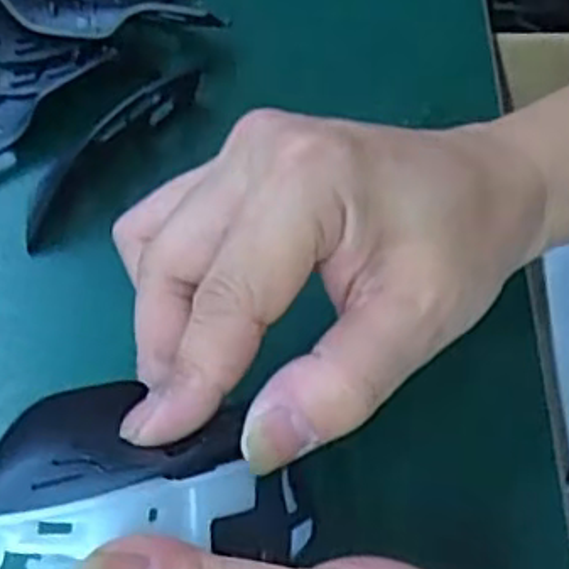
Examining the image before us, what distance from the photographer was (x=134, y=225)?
284mm

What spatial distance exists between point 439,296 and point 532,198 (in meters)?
0.050

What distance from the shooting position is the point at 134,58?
0.416 metres

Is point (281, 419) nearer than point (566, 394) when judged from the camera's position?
Yes

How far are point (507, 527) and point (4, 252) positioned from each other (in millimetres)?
229

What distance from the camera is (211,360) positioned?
23.8 centimetres

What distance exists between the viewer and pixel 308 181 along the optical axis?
0.797 ft

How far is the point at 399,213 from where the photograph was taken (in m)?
0.254

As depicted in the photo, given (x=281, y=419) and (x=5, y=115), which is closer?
(x=281, y=419)

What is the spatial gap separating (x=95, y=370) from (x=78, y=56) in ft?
0.434

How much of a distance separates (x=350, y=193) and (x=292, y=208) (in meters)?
0.016

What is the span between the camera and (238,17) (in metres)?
0.428

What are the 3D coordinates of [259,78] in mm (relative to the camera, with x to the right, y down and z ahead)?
(-12, -93, 428)

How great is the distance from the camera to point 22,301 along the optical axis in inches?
14.49

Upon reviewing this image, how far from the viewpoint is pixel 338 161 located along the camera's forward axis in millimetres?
246

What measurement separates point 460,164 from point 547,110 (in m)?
0.068

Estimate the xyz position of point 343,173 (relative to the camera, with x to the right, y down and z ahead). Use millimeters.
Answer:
(15, -29, 246)

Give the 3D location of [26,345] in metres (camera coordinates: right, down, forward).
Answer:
(-0.100, 0.024, 0.361)

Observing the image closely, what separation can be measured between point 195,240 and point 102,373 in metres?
0.120

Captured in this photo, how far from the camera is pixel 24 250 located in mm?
375
